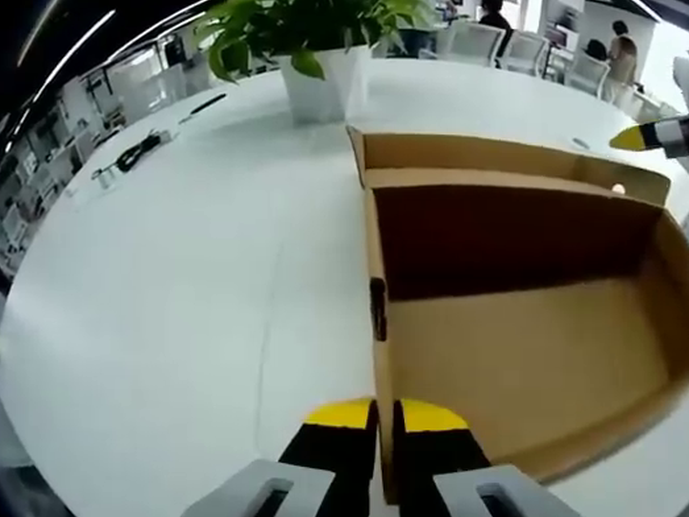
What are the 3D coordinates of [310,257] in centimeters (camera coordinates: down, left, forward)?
(-0.1, 3.1, 25.1)

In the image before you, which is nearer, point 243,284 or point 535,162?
point 243,284

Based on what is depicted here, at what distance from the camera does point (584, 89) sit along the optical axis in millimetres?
1781

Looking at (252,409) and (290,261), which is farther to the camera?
(290,261)

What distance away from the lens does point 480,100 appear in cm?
47.0

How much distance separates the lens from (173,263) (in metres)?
0.272

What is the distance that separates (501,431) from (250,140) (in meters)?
0.497

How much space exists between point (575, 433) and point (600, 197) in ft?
0.566

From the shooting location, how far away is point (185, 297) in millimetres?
241

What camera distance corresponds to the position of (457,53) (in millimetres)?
1548

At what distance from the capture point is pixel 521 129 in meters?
0.384

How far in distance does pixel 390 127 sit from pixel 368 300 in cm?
30.1

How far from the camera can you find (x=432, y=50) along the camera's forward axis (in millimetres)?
1703

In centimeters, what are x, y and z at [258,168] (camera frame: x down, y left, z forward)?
(-12.4, 12.2, 36.1)

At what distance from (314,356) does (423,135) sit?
243 mm

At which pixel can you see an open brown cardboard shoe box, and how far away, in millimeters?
[531,306], 175 millimeters

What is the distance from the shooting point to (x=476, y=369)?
0.156 meters

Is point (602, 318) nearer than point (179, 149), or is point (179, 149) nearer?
point (602, 318)

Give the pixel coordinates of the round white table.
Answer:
[162,293]
